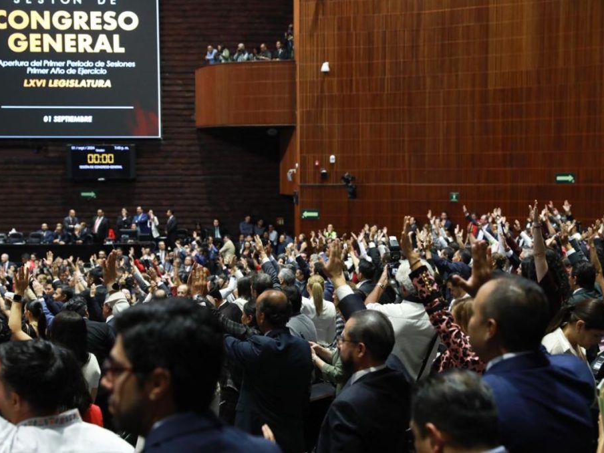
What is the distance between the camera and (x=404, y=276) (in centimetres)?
486

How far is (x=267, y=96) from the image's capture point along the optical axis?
21.1m

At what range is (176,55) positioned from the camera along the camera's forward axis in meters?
22.4

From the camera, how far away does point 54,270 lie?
13849mm

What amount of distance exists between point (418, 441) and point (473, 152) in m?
16.7

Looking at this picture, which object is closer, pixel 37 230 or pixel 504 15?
pixel 504 15

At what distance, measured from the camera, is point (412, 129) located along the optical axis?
1884cm

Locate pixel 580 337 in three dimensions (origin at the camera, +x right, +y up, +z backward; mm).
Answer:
(1239, -492, -3759)

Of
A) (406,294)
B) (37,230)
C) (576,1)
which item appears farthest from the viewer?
(37,230)

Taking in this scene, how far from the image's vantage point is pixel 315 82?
1967 cm

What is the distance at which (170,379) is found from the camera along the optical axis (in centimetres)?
193

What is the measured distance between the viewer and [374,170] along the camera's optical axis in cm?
1921

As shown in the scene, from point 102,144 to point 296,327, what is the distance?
703 inches

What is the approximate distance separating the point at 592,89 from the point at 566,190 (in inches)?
81.1

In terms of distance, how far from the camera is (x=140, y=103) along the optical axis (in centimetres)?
2186

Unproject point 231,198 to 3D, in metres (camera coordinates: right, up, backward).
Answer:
(-1.90, 0.77, -22.87)

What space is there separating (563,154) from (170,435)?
650 inches

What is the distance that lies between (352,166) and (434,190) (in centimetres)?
201

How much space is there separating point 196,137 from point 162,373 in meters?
21.2

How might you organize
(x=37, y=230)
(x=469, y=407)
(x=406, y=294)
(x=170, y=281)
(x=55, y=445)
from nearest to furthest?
(x=469, y=407) < (x=55, y=445) < (x=406, y=294) < (x=170, y=281) < (x=37, y=230)

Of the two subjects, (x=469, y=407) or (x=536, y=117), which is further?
(x=536, y=117)

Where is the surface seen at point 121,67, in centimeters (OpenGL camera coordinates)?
(-463, 408, -2172)

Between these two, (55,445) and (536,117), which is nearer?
(55,445)
